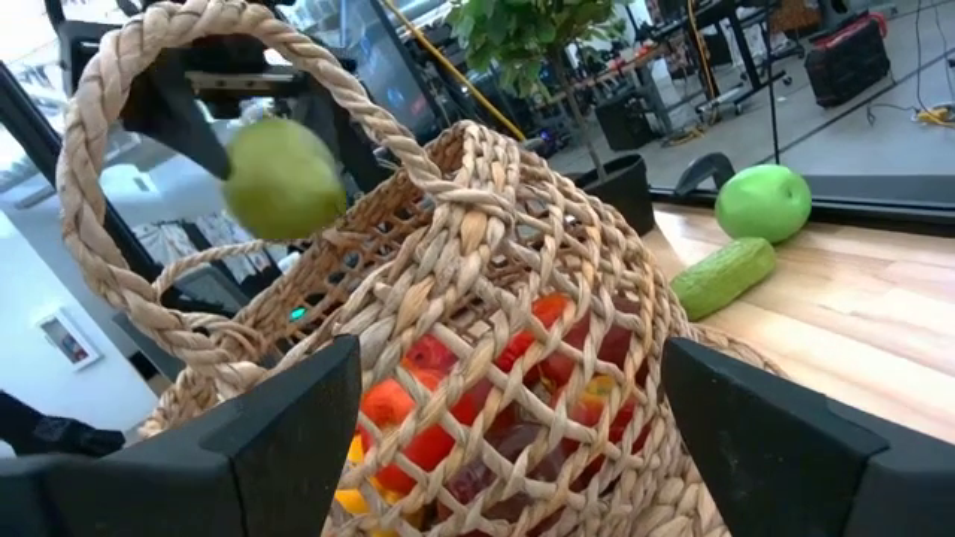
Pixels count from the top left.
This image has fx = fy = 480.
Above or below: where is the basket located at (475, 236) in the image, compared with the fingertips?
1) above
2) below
1) above

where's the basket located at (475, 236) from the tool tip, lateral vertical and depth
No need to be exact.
Left by 10 mm, up by 1 mm, forward by 88 mm

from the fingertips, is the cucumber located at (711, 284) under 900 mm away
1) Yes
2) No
1) Yes

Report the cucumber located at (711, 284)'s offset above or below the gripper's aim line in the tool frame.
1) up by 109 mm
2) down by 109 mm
2) down by 109 mm

